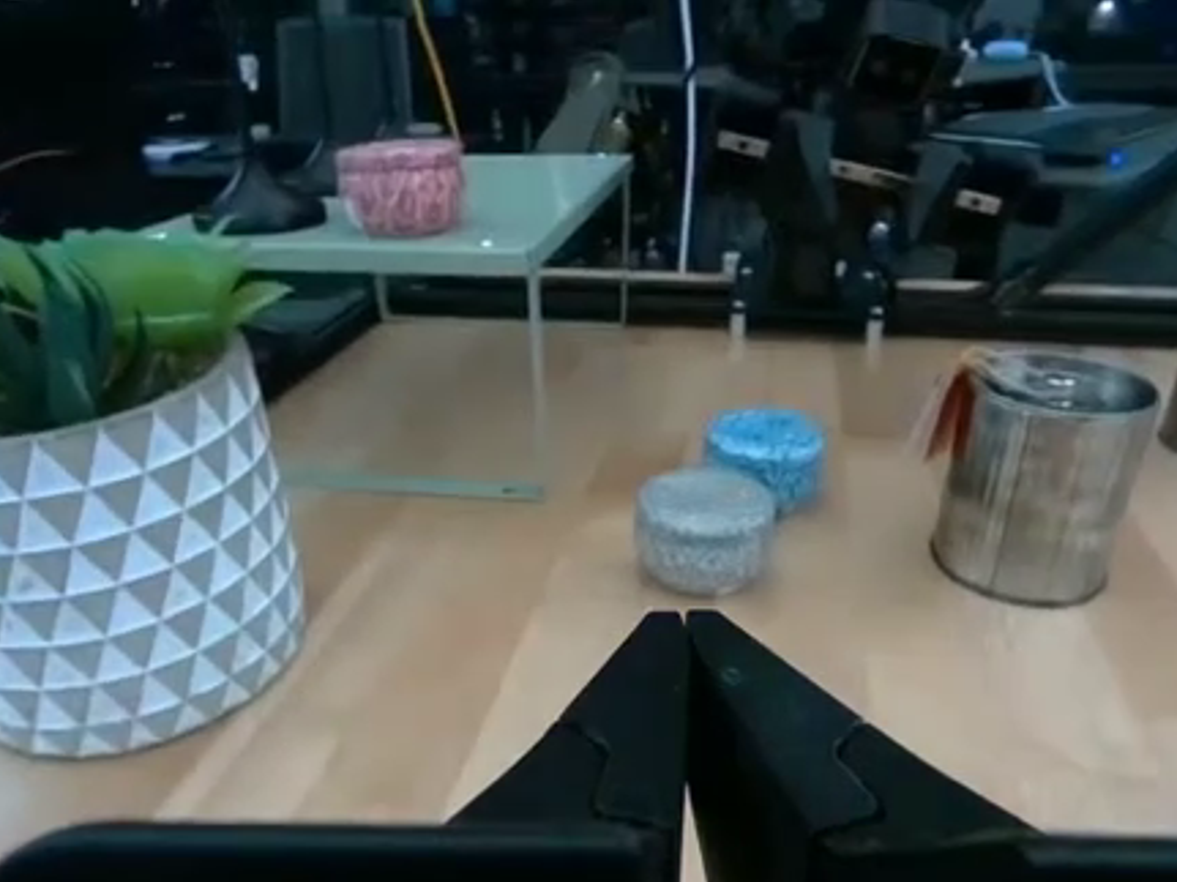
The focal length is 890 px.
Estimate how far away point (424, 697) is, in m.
0.33
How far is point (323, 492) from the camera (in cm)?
48.5
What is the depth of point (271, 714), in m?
0.33
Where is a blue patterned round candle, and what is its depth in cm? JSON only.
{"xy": [766, 441], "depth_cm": 44.3}
